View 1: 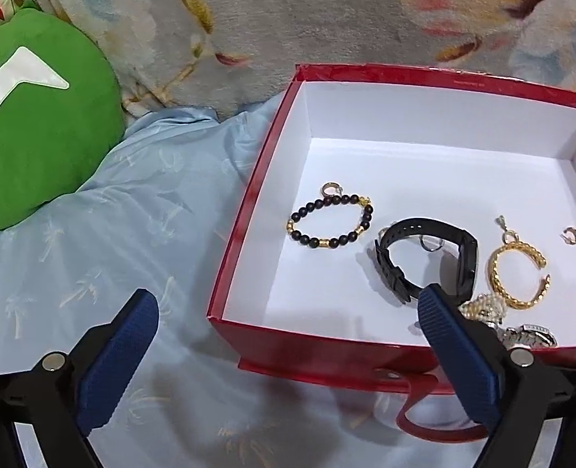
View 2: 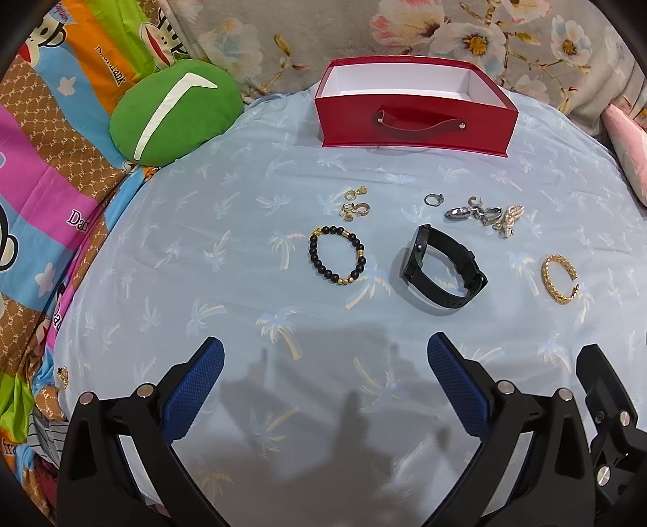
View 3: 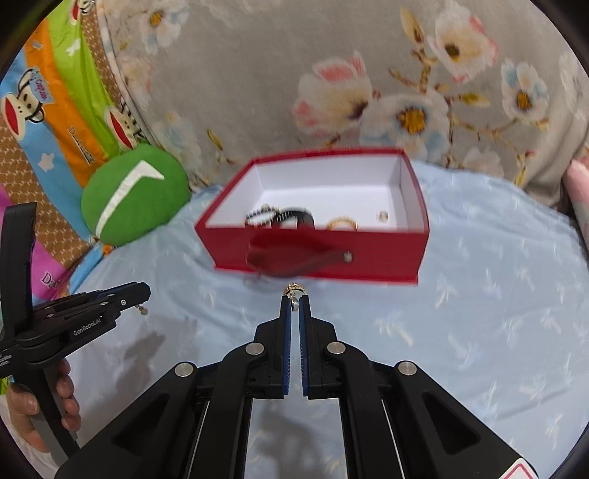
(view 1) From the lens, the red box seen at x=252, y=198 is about 0.207 meters away.
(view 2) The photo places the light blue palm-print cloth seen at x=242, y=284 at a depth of 0.250 meters.
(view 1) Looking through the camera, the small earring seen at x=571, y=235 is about 0.239 meters away.
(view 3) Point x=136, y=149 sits 0.551 meters from the camera.
